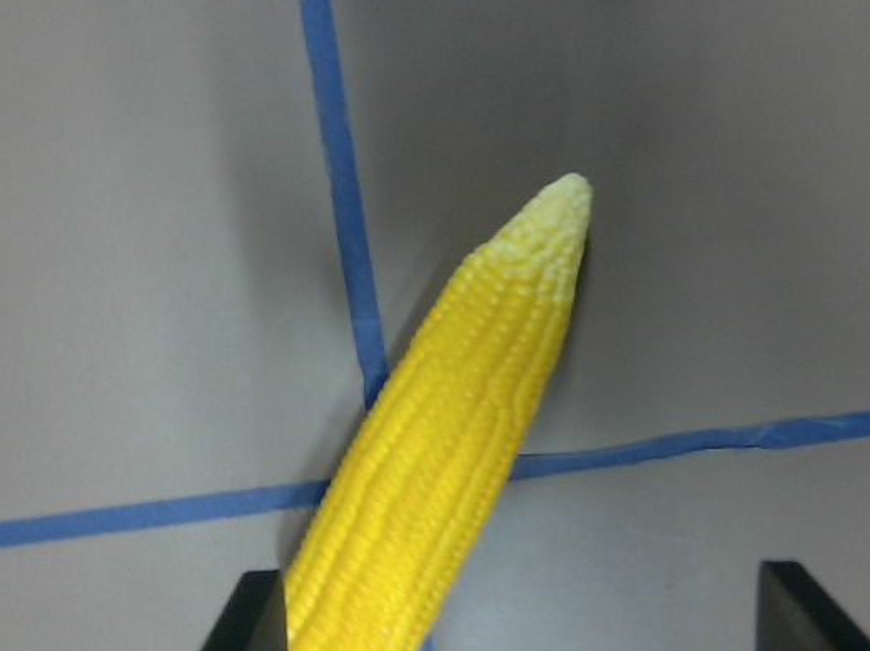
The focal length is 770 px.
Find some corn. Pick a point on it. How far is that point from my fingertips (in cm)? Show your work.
Where the fingertips would meet: at (515, 582), depth ≈ 16.0 cm
Corn: at (433, 469), depth ≈ 24.6 cm
Forward = object depth - fingertip depth = 24.6 - 16.0 = 8.6 cm
Right of the fingertips ≈ -2.0 cm
Down from the fingertips ≈ -0.5 cm
Distance = sqrt(forward^2 + right^2 + down^2) = sqrt(8.6^2 + (-2.0)^2 + (-0.5)^2) = 8.8 cm
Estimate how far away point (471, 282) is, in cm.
24.8
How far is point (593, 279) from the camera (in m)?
0.272
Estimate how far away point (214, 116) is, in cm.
25.7
